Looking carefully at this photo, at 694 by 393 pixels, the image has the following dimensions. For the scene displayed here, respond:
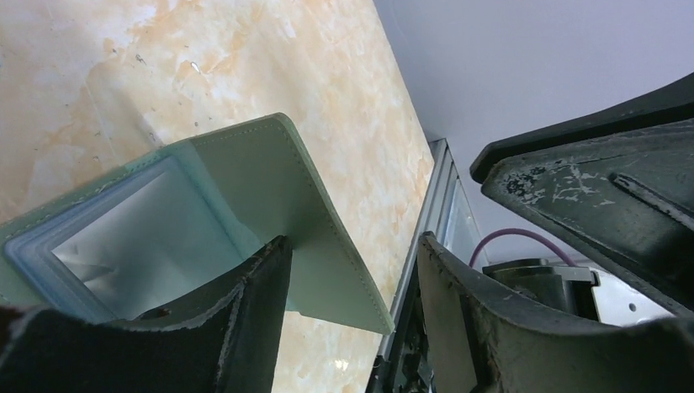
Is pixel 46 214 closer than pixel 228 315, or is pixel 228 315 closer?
pixel 228 315

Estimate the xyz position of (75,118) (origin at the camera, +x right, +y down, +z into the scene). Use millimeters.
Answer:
(-103, -30, 138)

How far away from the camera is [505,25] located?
1.493 ft

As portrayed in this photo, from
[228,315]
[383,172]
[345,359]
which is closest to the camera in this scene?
[228,315]

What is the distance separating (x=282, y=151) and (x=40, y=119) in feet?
0.281

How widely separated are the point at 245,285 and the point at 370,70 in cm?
34.3

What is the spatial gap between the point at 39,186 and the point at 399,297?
0.288m

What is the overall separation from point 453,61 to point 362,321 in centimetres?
44.4

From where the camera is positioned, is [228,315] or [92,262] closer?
[228,315]

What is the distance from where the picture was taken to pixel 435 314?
11.5cm

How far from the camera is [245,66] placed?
8.81 inches

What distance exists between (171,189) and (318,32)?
0.208m

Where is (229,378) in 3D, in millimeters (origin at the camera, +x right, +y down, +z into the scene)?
(-25, 38, 76)

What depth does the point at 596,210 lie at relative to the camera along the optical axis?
0.108 metres

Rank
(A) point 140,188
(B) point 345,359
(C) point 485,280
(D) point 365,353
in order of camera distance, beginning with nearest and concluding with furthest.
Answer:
(C) point 485,280
(A) point 140,188
(B) point 345,359
(D) point 365,353

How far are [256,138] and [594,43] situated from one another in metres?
0.482

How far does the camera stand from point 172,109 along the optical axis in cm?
17.5

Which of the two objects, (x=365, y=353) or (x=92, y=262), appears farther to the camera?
(x=365, y=353)

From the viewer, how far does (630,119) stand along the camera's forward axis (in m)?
0.109

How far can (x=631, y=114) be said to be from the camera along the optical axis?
109 millimetres

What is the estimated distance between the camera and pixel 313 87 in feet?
0.942

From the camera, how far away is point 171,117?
0.174 m

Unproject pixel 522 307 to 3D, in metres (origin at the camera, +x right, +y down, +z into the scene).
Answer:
(0.038, 0.024, 0.077)
